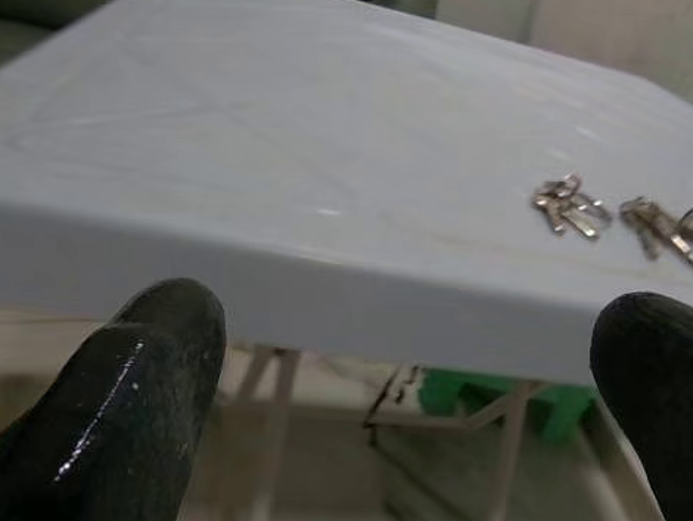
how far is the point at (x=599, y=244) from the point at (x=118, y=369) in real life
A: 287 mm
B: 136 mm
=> A
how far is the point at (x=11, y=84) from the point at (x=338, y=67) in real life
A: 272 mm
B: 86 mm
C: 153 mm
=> A
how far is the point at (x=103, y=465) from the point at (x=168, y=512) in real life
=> 22 mm.
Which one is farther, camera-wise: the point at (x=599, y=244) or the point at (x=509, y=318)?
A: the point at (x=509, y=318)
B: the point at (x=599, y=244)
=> B
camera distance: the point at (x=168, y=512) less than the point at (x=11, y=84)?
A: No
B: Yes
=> B
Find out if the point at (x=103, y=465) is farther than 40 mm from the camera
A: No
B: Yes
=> B
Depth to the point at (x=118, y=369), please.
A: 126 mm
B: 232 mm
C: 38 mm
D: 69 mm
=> D
